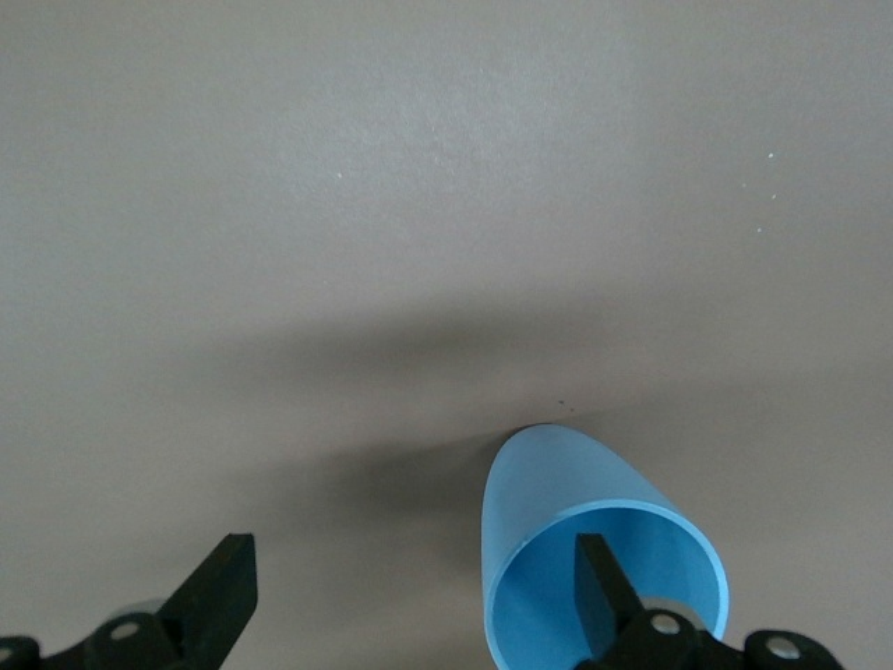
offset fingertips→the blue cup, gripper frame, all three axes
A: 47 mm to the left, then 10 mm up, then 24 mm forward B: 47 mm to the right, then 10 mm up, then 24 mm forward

B

